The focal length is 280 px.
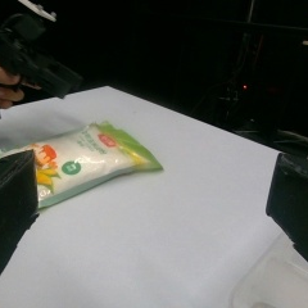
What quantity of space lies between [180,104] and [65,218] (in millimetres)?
1525

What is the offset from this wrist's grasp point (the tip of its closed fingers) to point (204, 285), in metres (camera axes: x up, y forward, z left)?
(-0.120, 0.160, -0.051)

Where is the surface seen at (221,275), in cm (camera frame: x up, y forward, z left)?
(-12.1, 28.5, -6.6)

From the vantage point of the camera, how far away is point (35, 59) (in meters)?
0.391

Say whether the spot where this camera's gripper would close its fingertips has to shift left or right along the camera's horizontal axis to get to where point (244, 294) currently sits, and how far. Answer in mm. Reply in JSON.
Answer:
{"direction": "right", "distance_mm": 69}

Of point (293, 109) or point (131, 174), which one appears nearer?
point (131, 174)

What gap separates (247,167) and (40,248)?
34.2cm

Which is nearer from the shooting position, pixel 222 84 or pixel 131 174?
pixel 131 174

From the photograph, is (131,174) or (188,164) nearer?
(131,174)

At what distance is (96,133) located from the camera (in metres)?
0.447

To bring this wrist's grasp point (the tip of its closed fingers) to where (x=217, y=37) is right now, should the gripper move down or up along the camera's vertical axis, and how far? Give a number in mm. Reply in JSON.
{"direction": "up", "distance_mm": 702}

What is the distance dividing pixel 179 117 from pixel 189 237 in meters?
0.368

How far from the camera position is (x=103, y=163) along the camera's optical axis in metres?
0.383

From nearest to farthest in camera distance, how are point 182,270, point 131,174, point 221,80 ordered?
point 182,270
point 131,174
point 221,80

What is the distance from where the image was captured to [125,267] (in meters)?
0.278

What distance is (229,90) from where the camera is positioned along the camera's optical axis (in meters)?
2.070

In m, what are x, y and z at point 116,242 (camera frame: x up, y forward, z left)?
(-0.097, 0.304, 0.042)

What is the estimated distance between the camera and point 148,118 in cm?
61.7

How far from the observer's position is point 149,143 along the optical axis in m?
0.517

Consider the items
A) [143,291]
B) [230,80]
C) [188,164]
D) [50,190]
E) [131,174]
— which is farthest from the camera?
[230,80]

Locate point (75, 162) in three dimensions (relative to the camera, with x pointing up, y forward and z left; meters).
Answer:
(-0.011, 0.373, 0.108)

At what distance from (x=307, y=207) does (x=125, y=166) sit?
328 mm

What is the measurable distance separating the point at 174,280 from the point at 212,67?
168.0cm

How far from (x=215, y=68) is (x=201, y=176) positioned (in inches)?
58.87

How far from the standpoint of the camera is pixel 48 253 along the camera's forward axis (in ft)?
0.914

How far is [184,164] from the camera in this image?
46.4 centimetres

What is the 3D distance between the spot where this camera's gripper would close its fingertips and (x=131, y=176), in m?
0.307
